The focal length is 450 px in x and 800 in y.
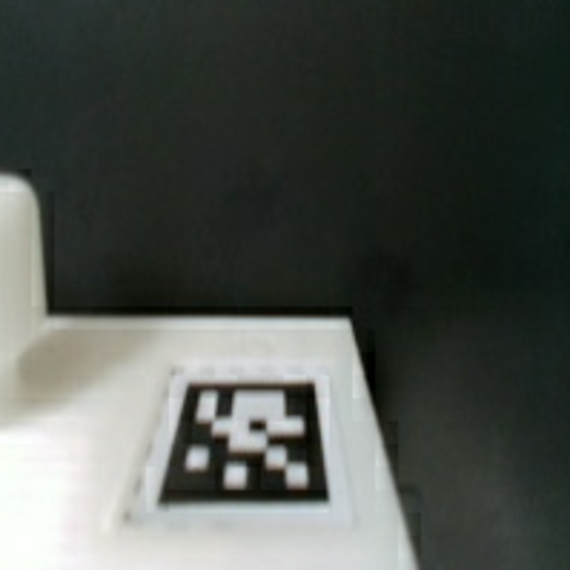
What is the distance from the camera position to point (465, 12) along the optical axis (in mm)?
82

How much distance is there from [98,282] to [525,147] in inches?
3.32

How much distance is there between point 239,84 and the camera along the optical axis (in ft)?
0.279

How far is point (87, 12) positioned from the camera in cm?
8.4

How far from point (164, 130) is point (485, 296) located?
0.214 feet

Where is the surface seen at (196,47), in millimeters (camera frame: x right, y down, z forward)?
(-16, -25, 84)

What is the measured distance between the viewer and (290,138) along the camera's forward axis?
86mm

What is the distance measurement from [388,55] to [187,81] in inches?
1.47

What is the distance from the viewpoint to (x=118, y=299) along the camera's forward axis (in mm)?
92

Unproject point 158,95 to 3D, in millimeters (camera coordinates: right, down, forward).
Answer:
(-24, -20, 86)

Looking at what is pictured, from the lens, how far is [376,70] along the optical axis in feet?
0.274

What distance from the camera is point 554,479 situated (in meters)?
0.096

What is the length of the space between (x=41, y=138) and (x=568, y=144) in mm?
100

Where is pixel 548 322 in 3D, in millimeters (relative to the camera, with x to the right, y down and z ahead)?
(52, 4, 90)

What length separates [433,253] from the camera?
0.291ft

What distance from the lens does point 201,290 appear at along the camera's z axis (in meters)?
0.092

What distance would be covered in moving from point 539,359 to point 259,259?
0.058 meters
